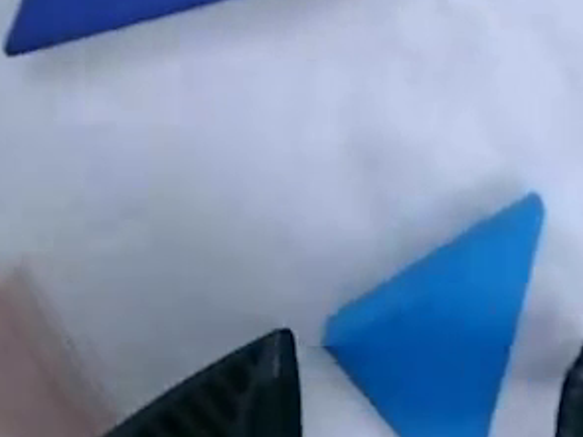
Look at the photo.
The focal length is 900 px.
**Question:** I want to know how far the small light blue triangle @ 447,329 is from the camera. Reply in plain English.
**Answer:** The small light blue triangle @ 447,329 sits about 5.1 inches away.

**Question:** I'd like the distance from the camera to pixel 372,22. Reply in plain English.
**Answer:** 4.7 inches or so.

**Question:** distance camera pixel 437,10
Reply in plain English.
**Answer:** Maybe 4.7 inches.

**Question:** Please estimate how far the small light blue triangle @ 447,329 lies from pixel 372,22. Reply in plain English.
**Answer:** Somewhere around 1.8 inches.

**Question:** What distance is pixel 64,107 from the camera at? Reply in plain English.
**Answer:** Estimated at 5.1 inches.

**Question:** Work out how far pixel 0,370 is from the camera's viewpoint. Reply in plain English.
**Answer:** Somewhere near 5.9 inches.

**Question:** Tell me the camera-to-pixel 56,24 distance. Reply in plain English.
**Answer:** Somewhere near 4.7 inches.

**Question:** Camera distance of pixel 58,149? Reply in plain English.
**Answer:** 5.2 inches, roughly.

